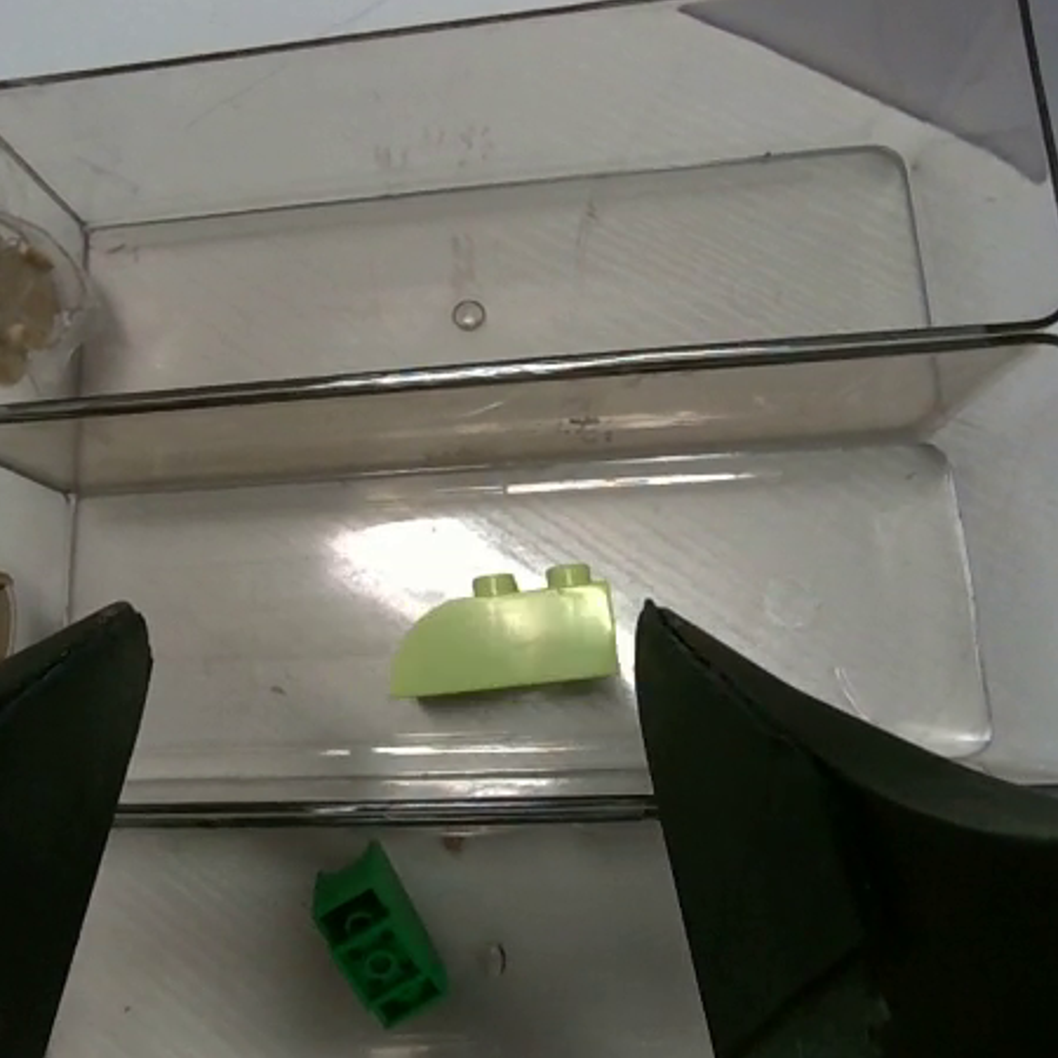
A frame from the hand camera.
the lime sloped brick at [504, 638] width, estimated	2.4 centimeters
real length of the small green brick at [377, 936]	3.4 centimeters
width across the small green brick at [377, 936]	2.1 centimeters
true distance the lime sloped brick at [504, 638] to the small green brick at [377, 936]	7.0 centimeters
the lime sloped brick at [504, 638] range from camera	18.9 centimeters
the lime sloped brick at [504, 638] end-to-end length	4.4 centimeters
